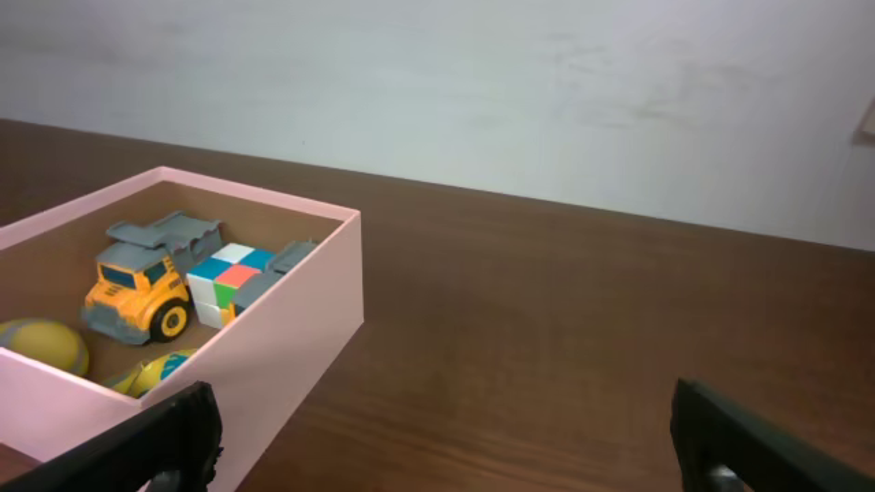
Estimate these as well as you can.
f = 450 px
Distance from the end of the fingers to the truck @ [138, 299], please. about 0.300 metres
Camera view: the ball @ [37, 339] left or right of the gripper? left
What's the camera's distance to the ball @ [37, 339]? about 0.261 metres
